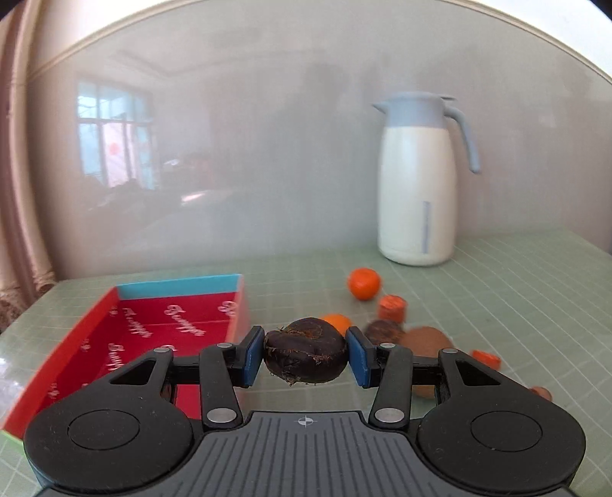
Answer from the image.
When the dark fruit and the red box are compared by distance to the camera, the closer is the dark fruit.
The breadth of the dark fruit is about 1.4 inches.
